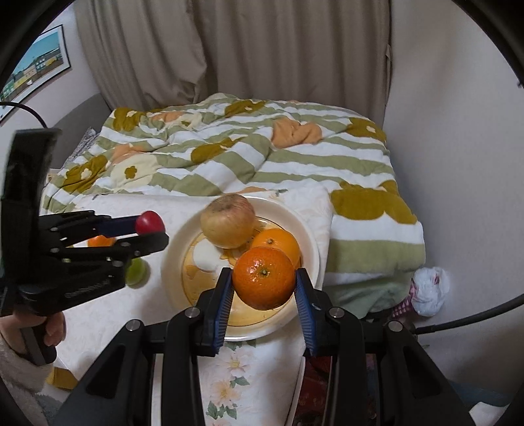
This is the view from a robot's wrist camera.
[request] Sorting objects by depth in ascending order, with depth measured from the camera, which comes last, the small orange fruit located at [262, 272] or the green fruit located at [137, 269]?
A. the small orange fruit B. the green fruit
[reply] B.
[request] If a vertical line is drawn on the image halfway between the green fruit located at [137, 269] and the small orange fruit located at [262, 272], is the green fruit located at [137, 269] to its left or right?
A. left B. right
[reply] A.
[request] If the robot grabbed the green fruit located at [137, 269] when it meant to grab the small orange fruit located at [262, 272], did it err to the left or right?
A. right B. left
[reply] B.
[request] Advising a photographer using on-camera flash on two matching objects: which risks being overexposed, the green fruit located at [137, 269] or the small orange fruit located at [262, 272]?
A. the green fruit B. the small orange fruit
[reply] B.
